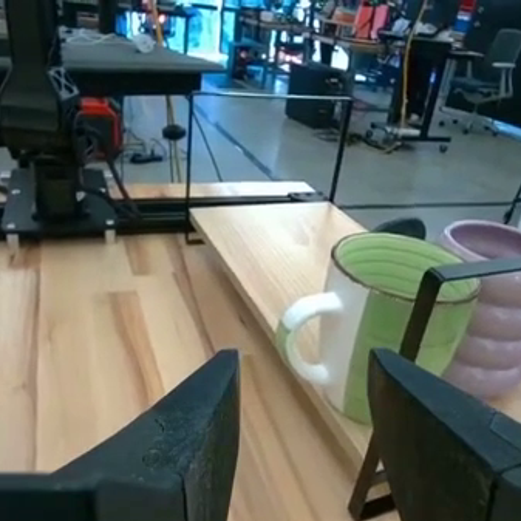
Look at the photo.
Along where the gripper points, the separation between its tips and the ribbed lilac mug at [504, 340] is 196 mm.
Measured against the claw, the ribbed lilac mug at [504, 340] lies right.
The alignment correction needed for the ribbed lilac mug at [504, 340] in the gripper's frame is 148 mm to the right and 96 mm down.
